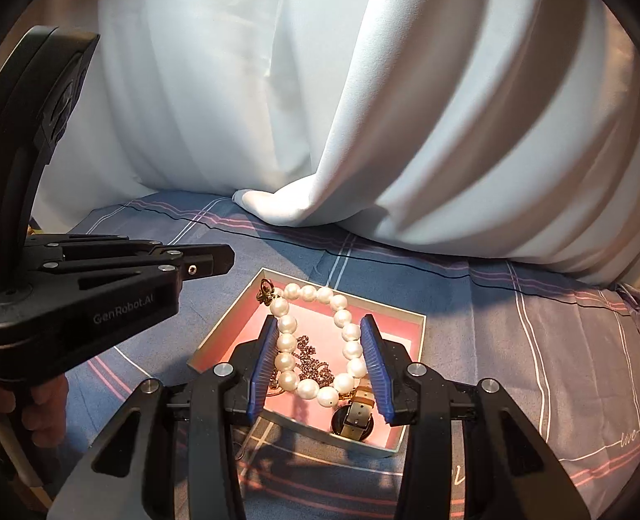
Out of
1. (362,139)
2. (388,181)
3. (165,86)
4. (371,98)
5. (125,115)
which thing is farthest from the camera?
(125,115)

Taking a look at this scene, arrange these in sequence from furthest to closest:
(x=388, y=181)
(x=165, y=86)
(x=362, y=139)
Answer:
(x=165, y=86), (x=388, y=181), (x=362, y=139)

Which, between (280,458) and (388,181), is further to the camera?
(388,181)

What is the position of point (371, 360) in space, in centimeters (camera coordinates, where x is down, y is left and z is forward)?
(3.9, -2.0, 9.3)

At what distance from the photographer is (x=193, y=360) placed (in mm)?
206

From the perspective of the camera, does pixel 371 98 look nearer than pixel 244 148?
Yes

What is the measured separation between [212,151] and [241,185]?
0.096m

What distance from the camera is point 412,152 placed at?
0.766ft

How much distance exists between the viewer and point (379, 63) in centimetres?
14.5

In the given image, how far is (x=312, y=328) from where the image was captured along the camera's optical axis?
0.299 m

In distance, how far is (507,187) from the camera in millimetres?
235

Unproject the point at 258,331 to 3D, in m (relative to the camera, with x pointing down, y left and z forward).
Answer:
(0.086, 0.075, 0.294)

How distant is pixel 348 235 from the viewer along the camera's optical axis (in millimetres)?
438

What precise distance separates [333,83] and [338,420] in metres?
0.352

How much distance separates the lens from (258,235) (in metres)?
0.439

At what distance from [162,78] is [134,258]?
0.391 metres

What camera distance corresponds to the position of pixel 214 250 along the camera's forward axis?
0.464 feet

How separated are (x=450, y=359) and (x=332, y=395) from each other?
216 millimetres

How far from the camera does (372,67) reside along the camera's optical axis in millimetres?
149

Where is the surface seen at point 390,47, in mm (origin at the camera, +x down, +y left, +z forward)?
(-154, -52, 133)

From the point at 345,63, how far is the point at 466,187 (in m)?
0.199

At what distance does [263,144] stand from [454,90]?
32.5 centimetres

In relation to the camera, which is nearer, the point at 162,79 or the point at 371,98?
the point at 371,98
